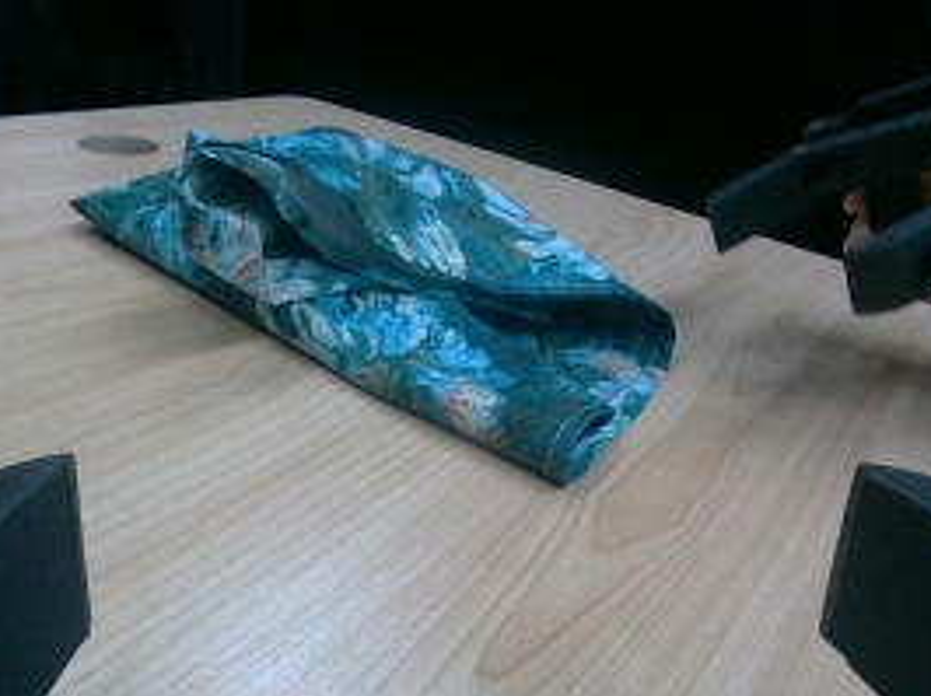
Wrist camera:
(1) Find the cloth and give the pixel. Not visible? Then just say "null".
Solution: 404,278
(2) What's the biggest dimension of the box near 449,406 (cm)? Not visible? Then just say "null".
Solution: null
